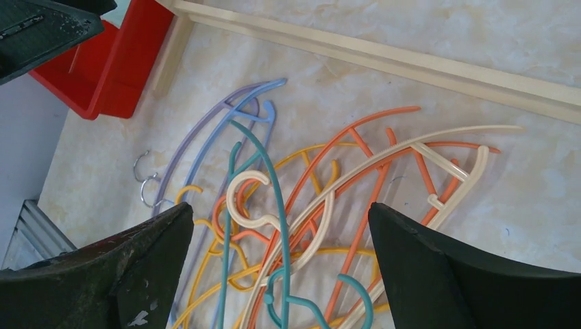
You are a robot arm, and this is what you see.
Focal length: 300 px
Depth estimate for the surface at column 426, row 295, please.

The depth of the surface at column 426, row 295 is 9.0 cm.

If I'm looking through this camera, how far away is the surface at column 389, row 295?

Measured from the camera, the surface at column 389, row 295 is 12.2 cm away.

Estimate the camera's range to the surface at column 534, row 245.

Looking through the camera, the surface at column 534, row 245 is about 25.9 cm away.

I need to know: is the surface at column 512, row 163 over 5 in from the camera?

Yes.

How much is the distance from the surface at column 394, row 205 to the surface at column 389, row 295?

Taking depth into account, the surface at column 394, row 205 and the surface at column 389, row 295 are 20.6 cm apart.

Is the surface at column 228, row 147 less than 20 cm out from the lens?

No.

